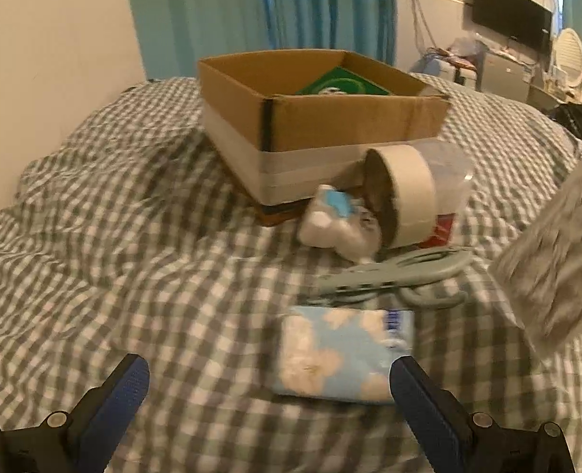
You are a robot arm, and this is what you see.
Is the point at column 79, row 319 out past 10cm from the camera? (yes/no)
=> Yes
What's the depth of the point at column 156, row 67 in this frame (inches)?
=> 29.3in
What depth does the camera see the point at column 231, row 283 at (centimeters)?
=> 19.7cm
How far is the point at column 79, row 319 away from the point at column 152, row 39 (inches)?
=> 35.1in
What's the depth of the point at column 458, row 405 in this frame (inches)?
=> 2.6in
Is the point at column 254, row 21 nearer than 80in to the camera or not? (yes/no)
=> Yes
